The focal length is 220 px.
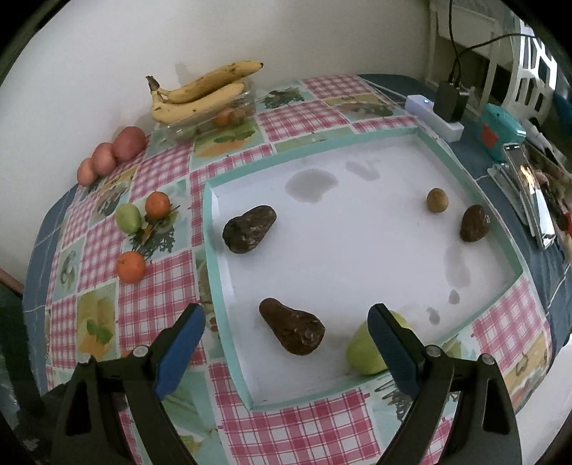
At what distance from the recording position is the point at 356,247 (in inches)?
7.85

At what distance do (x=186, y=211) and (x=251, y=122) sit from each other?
194 mm

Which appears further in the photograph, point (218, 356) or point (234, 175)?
point (234, 175)

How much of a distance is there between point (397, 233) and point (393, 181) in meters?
0.072

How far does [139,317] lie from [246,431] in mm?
167

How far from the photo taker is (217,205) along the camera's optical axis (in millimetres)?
249

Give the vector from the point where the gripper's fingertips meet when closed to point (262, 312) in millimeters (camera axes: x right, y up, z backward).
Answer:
(-19, -17, -40)

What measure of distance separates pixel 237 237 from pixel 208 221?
0.046 metres

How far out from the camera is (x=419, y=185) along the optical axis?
22.1cm

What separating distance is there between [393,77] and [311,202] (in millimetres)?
501

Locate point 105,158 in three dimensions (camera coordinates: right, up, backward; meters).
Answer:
(-0.405, 0.195, -0.341)

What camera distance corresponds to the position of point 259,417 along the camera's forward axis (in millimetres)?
142

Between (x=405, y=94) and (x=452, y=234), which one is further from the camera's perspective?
(x=405, y=94)

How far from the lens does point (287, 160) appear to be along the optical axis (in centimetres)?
24.2

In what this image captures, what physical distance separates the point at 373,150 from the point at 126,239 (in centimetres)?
36.7

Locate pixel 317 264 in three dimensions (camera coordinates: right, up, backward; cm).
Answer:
(3.0, -1.7, -19.8)

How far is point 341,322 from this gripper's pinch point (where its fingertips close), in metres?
0.068

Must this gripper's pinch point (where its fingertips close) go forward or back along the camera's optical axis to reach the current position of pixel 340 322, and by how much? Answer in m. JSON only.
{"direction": "forward", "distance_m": 0.042}

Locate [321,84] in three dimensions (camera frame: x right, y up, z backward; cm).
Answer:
(8.0, 35.4, -38.2)

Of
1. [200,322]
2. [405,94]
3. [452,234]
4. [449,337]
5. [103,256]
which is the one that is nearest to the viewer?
[200,322]

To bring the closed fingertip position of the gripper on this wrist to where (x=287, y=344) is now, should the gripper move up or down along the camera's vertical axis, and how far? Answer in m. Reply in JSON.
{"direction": "down", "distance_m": 0.035}

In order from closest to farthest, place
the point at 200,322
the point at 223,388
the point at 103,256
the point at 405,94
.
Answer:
1. the point at 200,322
2. the point at 223,388
3. the point at 103,256
4. the point at 405,94

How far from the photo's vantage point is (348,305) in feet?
0.579

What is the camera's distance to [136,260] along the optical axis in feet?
0.687

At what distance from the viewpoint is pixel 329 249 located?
0.666 ft

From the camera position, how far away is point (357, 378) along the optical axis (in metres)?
0.143
